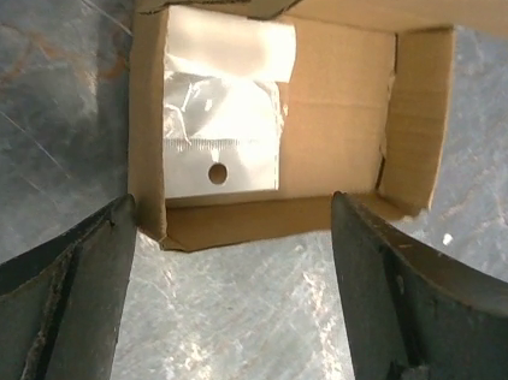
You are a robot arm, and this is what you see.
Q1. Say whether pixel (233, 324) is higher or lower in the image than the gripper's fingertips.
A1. Lower

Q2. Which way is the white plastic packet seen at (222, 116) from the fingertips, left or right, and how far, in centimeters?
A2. 0.3 centimeters left

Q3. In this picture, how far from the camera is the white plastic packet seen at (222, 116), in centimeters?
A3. Roughly 16.6 centimeters

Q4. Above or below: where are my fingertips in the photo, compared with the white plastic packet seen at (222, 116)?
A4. Below

